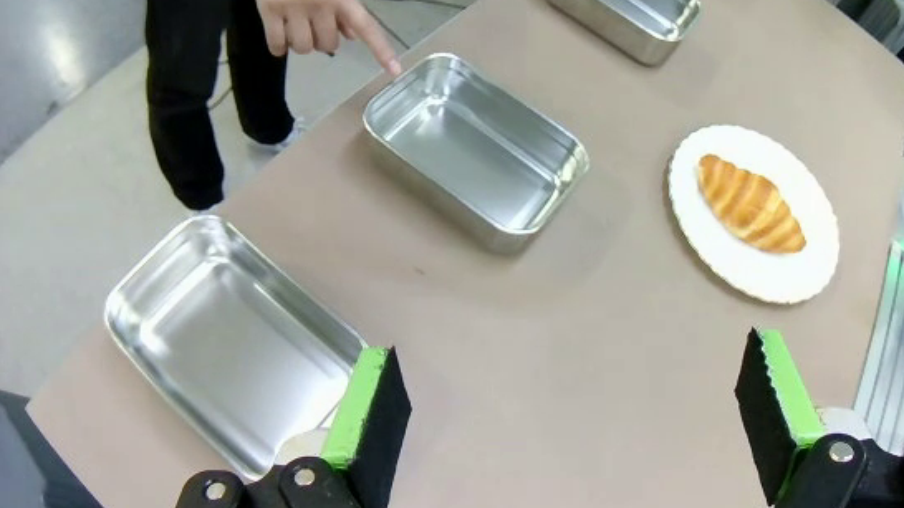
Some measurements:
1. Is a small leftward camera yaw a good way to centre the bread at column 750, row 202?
No.
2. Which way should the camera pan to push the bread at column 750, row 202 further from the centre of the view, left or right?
Left.
